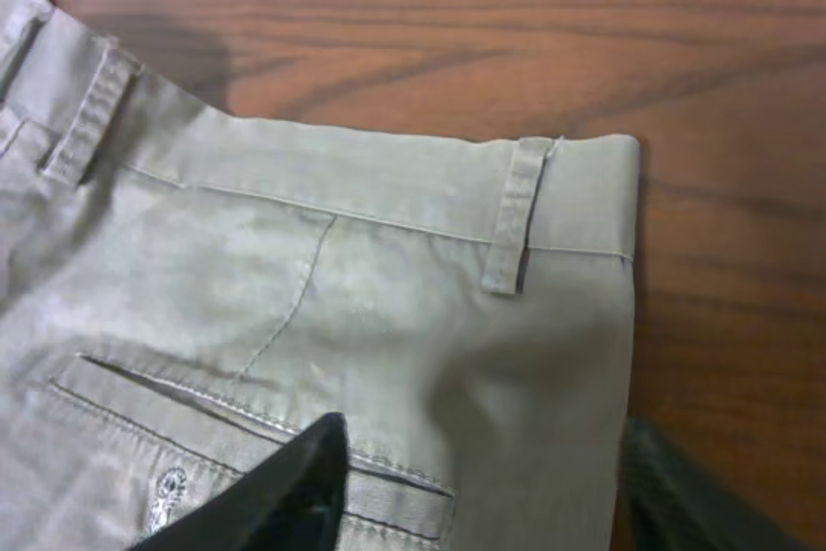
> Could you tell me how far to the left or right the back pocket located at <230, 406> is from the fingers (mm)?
My estimate is 80 mm left.
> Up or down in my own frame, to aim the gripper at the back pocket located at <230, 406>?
The gripper should go down.
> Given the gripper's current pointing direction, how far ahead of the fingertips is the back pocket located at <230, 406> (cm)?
5.0 cm in the pointing direction.
